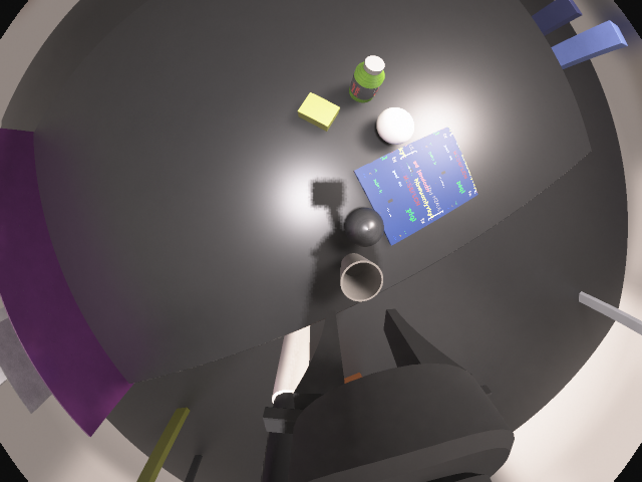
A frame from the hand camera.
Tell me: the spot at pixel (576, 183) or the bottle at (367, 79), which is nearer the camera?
the bottle at (367, 79)
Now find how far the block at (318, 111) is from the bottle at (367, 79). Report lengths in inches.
3.9 inches
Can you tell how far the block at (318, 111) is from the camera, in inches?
14.0 inches
